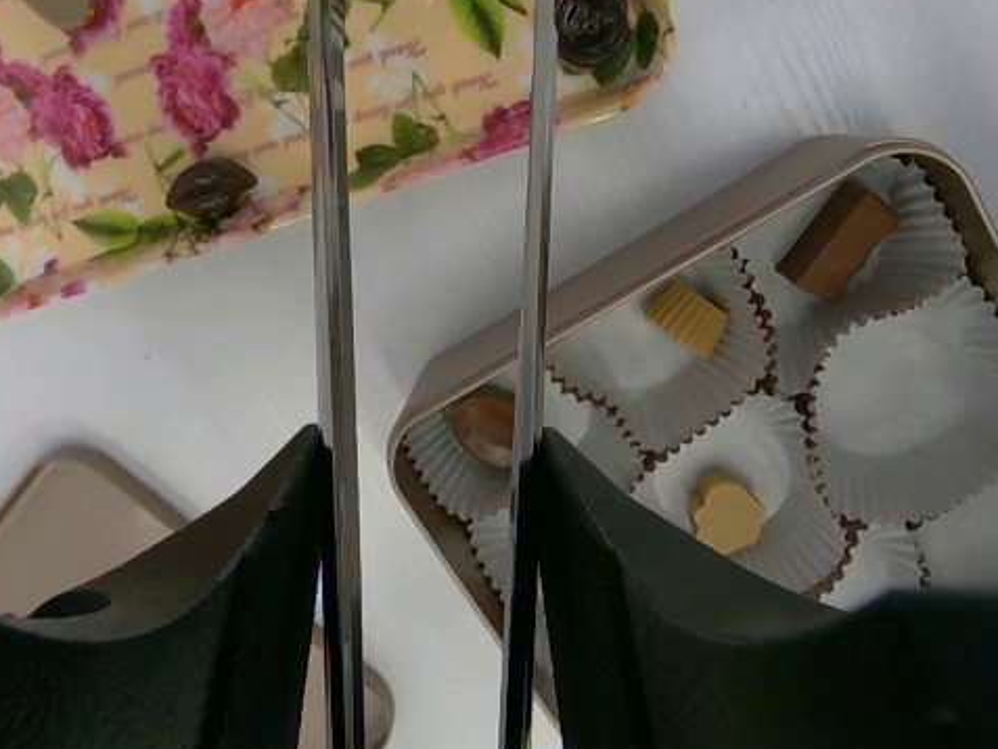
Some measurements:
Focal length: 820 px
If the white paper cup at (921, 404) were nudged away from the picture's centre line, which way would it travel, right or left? right
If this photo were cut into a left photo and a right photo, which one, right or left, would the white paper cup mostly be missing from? left
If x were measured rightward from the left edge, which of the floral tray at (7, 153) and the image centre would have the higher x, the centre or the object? the centre
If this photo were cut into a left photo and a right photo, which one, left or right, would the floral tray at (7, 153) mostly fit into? left
